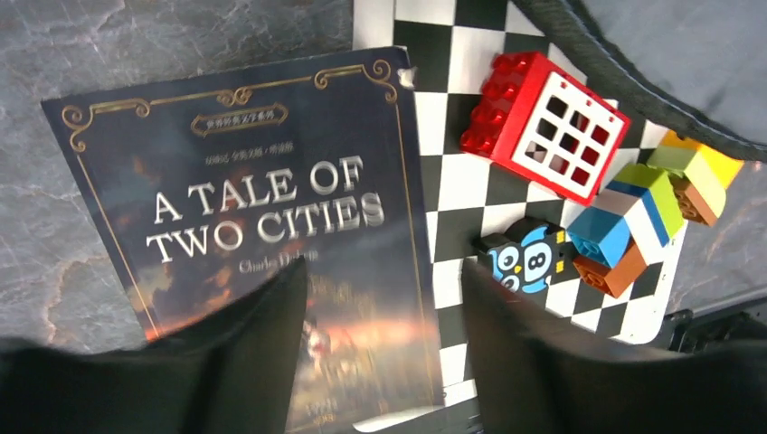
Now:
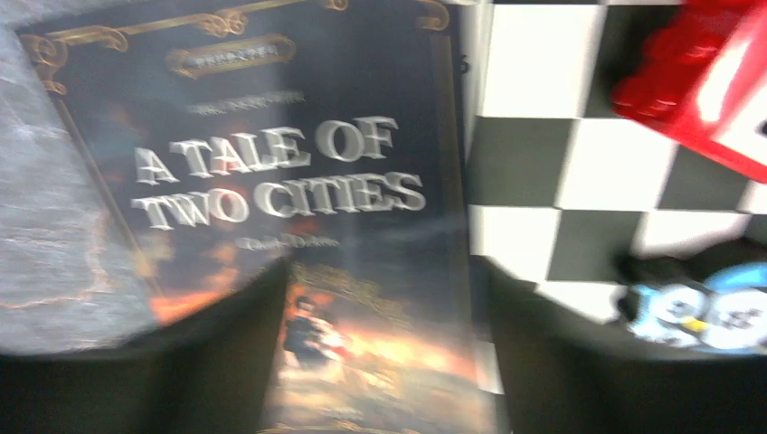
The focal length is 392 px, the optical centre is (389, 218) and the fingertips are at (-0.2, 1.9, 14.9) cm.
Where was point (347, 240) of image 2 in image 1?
[326, 253]
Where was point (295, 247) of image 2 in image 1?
[281, 264]
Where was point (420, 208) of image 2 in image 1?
[380, 223]
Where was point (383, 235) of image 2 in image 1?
[355, 243]
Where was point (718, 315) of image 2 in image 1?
[525, 260]
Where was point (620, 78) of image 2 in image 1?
[463, 131]
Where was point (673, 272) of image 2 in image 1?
[504, 240]
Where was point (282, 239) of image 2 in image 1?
[271, 258]
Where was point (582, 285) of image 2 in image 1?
[456, 260]
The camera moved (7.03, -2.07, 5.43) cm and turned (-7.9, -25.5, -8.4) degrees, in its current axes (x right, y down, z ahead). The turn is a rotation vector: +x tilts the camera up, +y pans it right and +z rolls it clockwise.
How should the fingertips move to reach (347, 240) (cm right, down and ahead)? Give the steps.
In image 1: (326, 253)
Lens distortion: small
With the camera's turn undone = (326, 253) rotated by (7.9, 25.5, 8.4) degrees = (503, 202)
Disparity in x = 503 − 347 = 156 px
Pixels from centre = 503 − 389 = 114 px
Depth = (focal length × move right − pixels from centre × move ahead) / disparity = (392 × 7.03 − 114 × 5.43) / 156 = (2755.76 − 619.02) / 156 = 2136.74 / 156 = 13.7 cm
Right of the camera = (x − centre x) × depth / focal length = (347 − 389) × 13.7 / 392 = -1.5 cm
Down from the camera = (y − centre y) × depth / focal length = (240 − 218) × 13.7 / 392 = 0.8 cm
Offset = (right, down, depth) − fingertips = (-1.5, 0.8, 13.7) − (-0.2, 1.9, 14.9) = (-1.3, -1.1, -1.2) cm
Between the fingers? maybe
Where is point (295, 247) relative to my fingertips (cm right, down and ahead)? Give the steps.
In image 1: (281, 264)
Lens distortion: small
With the camera's turn undone = (281, 264) rotated by (7.9, 25.5, 8.4) degrees = (457, 206)
Disparity in x = 457 − 295 = 162 px
Pixels from centre = 457 − 389 = 68 px
Depth = (focal length × move right − pixels from centre × move ahead) / disparity = (392 × 7.03 − 68 × 5.43) / 162 = (2755.76 − 369.24) / 162 = 2386.52 / 162 = 14.7 cm
Right of the camera = (x − centre x) × depth / focal length = (295 − 389) × 14.7 / 392 = -3.5 cm
Down from the camera = (y − centre y) × depth / focal length = (247 − 218) × 14.7 / 392 = 1.1 cm
Offset = (right, down, depth) − fingertips = (-3.5, 1.1, 14.7) − (-0.2, 1.9, 14.9) = (-3.3, -0.8, -0.2) cm
Between the fingers? maybe
